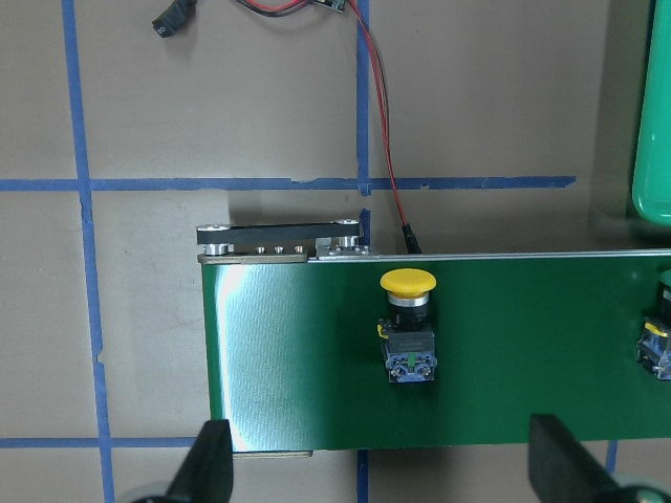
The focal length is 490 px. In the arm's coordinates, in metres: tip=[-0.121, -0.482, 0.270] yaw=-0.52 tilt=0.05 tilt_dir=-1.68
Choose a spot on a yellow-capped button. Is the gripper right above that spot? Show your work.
Yellow-capped button: pixel (406, 283)
Going straight down, the gripper lands at: (349, 288)
Offset right in the image ≈ 0.040 m
Offset up in the image ≈ 0.007 m
Image right, in the arm's axes = (cos(yaw), sin(yaw)) = (cos(-0.52), sin(-0.52)) = (0.868, -0.497)
Image up, in the arm's axes = (-sin(yaw), cos(yaw)) = (0.497, 0.868)
Move = offset right × image right + offset up × image up = 0.040 × (0.868, -0.497) + 0.007 × (0.497, 0.868) = (0.038, -0.014) m
New position = tip + move = (-0.121, -0.482) + (0.038, -0.014) = (-0.083, -0.496) m
Length of the move = √(0.038² + (-0.014)²) = 0.040 m
Lined up (within 0.02 m)? 0.040 ≥ 0.02, so no
